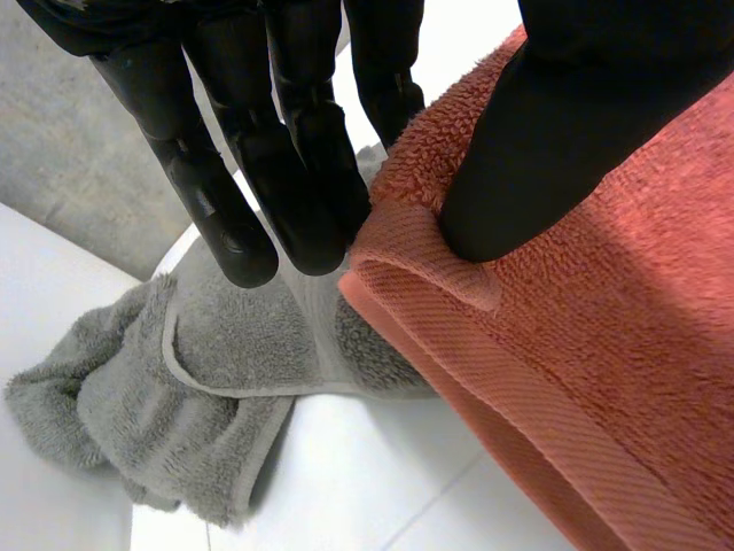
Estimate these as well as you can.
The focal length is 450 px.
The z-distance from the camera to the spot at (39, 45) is 19 inches.
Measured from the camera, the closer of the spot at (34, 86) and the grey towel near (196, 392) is the grey towel near (196, 392).
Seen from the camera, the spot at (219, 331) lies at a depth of 10 inches.
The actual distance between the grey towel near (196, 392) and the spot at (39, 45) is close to 18 inches.
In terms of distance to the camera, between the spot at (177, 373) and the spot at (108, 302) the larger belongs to the spot at (108, 302).
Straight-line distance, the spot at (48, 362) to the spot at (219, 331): 7 inches.
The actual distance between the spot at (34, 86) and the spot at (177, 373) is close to 17 inches.
